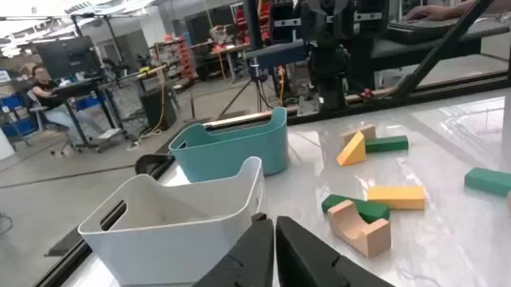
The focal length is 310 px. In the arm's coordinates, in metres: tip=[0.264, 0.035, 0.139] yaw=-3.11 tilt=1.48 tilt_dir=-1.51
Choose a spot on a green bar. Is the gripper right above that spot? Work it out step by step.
Green bar: at (391, 143)
Spot straight below the gripper: below the picture
Offset right in the picture ≈ 0.174 m
Offset up in the picture ≈ 0.344 m
Picture right, in the arm's axes = (cos(yaw), sin(yaw)) = (cos(-3.11), sin(-3.11)) = (-1.000, -0.032)
Picture up, in the arm's axes = (-sin(yaw), cos(yaw)) = (0.032, -1.000)
Move = offset right · picture right + offset up · picture up = 0.174 · (-1.000, -0.032) + 0.344 · (0.032, -1.000) = (-0.163, -0.350) m
Target = tip + move = (0.264, 0.035) + (-0.163, -0.350) = (0.101, -0.315) m
Distance to move = √((-0.163)² + (-0.350)²) = 0.386 m
Lined up (within 0.02 m)? 0.386 ≥ 0.02, so no
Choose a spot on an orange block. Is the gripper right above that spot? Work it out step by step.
Orange block: at (353, 155)
Spot straight below the gripper: below the picture
Offset right in the picture ≈ 0.115 m
Offset up in the picture ≈ 0.338 m
Picture right, in the arm's axes = (cos(yaw), sin(yaw)) = (cos(-3.11), sin(-3.11)) = (-1.000, -0.032)
Picture up, in the arm's axes = (-sin(yaw), cos(yaw)) = (0.032, -1.000)
Move = offset right · picture right + offset up · picture up = 0.115 · (-1.000, -0.032) + 0.338 · (0.032, -1.000) = (-0.104, -0.342) m
Target = tip + move = (0.264, 0.035) + (-0.104, -0.342) = (0.160, -0.307) m
Distance to move = √((-0.104)² + (-0.342)²) = 0.357 m
Lined up (within 0.02 m)? 0.357 ≥ 0.02, so no
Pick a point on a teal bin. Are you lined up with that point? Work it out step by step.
Teal bin: at (211, 153)
Spot straight below the gripper: below the picture
Offset right in the picture ≈ -0.106 m
Offset up in the picture ≈ 0.412 m
Picture right, in the arm's axes = (cos(yaw), sin(yaw)) = (cos(-3.11), sin(-3.11)) = (-1.000, -0.032)
Picture up, in the arm's axes = (-sin(yaw), cos(yaw)) = (0.032, -1.000)
Move = offset right · picture right + offset up · picture up = -0.106 · (-1.000, -0.032) + 0.412 · (0.032, -1.000) = (0.119, -0.409) m
Target = tip + move = (0.264, 0.035) + (0.119, -0.409) = (0.383, -0.374) m
Distance to move = √(0.119² + (-0.409)²) = 0.426 m
Lined up (within 0.02 m)? 0.426 ≥ 0.02, so no
